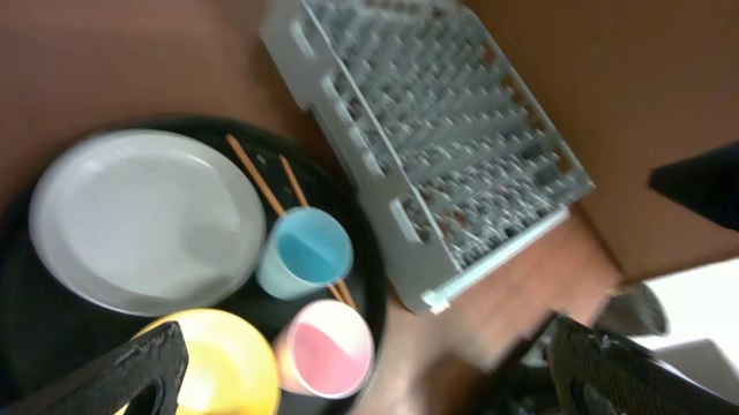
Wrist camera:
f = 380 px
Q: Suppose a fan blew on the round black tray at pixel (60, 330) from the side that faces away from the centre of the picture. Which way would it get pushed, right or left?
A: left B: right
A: B
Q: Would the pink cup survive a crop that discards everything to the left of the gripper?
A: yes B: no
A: B
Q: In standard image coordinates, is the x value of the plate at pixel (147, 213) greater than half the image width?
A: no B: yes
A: A
